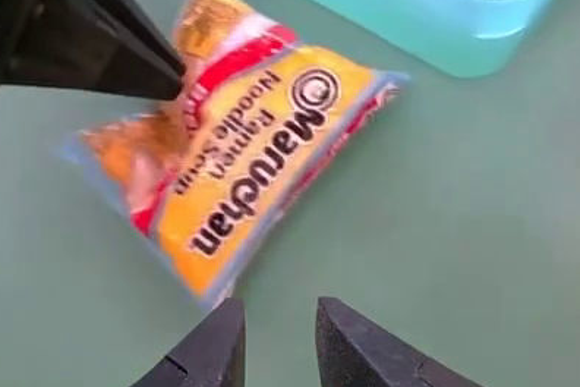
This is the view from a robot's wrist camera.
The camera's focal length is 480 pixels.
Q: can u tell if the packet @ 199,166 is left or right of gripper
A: Left.
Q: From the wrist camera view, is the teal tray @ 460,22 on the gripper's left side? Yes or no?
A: No.
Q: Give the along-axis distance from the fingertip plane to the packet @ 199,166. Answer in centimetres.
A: 11.7 centimetres.
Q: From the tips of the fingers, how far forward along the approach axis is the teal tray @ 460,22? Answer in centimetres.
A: 11.2 centimetres.
